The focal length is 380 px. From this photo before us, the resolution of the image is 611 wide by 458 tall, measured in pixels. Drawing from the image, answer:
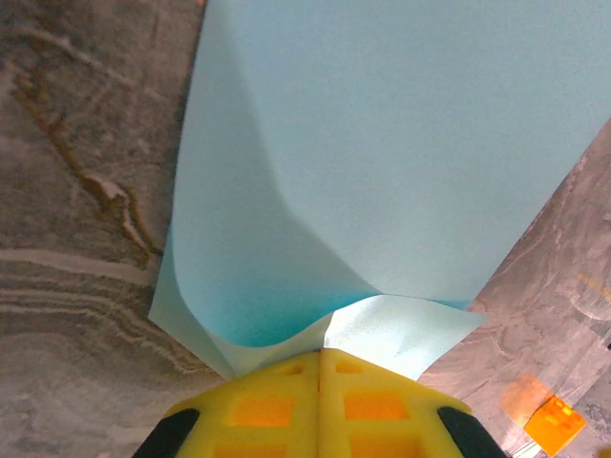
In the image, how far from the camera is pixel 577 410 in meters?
0.595

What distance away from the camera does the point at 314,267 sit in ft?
0.243

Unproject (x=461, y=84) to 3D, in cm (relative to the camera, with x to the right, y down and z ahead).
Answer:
(2.8, -2.7, 6.9)

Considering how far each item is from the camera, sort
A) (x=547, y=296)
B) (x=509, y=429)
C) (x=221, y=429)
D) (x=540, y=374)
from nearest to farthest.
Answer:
(x=221, y=429) < (x=547, y=296) < (x=540, y=374) < (x=509, y=429)

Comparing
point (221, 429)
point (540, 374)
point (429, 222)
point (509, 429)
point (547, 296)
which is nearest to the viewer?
point (221, 429)

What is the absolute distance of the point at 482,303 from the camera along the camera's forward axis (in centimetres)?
13.1

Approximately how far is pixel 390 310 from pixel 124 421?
64mm

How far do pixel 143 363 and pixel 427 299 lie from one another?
7.6 centimetres

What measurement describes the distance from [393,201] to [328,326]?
0.032 m

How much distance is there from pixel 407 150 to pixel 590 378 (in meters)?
0.554

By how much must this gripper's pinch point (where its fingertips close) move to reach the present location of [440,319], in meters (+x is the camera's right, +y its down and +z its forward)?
(0.039, -0.007, 0.023)

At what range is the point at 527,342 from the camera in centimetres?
19.5

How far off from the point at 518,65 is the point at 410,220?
38mm

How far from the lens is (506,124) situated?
83mm

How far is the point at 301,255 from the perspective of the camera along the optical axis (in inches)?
2.76

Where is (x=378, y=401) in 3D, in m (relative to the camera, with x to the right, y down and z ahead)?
(0.013, 0.032, 0.070)

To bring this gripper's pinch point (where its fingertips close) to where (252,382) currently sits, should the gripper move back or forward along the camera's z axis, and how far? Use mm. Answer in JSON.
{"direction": "back", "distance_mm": 20}

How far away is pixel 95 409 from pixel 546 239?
0.141 m

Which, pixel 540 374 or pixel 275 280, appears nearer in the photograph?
pixel 275 280

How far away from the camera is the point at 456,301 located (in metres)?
0.119

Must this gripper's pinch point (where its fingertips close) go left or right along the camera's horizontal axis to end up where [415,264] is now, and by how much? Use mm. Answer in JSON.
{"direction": "right", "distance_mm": 25}

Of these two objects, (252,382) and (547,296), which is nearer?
(252,382)

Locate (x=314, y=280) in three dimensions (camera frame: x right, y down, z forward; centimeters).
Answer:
(0.1, 1.0, 7.6)

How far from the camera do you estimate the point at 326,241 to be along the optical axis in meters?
0.072

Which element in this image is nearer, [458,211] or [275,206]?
[275,206]

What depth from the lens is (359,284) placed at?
0.279 feet

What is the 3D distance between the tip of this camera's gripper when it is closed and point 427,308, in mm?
37
